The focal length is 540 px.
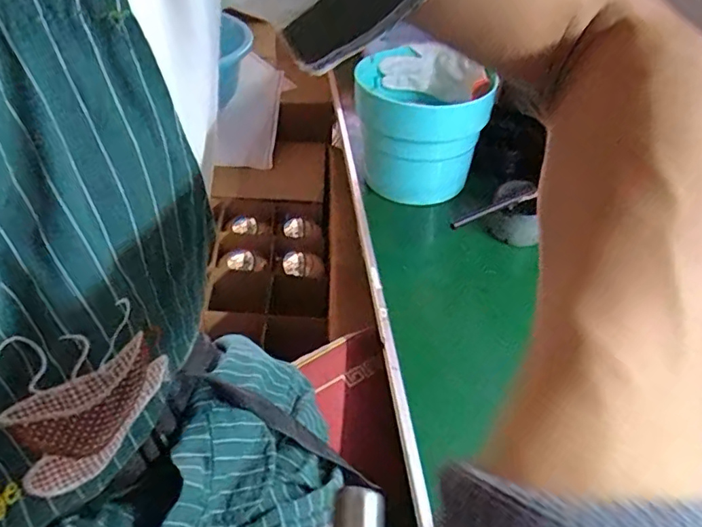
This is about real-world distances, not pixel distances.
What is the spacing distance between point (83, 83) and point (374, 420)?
1.612 ft

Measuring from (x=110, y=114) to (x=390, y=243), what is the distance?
28.27 inches

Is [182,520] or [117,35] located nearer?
[117,35]

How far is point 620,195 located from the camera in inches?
5.68

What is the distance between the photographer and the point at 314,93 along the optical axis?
4.047 feet

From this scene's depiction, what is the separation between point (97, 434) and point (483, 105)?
2.018 ft

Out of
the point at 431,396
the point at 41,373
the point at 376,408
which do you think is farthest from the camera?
the point at 431,396

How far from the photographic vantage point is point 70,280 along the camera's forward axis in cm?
19.4

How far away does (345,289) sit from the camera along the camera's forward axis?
0.975 m

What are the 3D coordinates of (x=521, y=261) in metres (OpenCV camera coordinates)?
(0.222, -0.003, 0.699)

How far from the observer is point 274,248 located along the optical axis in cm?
105.1

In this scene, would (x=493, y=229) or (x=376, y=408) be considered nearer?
(x=376, y=408)

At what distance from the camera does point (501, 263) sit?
2.396 feet

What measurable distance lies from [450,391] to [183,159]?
70.9 cm

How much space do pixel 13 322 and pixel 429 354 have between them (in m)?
0.718

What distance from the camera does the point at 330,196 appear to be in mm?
1113

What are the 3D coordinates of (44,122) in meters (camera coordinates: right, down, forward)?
(-0.095, -0.044, 0.167)

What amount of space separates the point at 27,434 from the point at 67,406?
0.022 m

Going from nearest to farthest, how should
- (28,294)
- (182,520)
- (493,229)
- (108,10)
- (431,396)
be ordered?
(108,10)
(28,294)
(182,520)
(493,229)
(431,396)

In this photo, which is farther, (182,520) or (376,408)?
(376,408)

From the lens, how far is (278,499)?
374mm

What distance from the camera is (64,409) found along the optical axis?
0.749 feet

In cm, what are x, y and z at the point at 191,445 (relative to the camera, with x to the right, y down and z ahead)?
(-10.0, 11.5, 33.7)
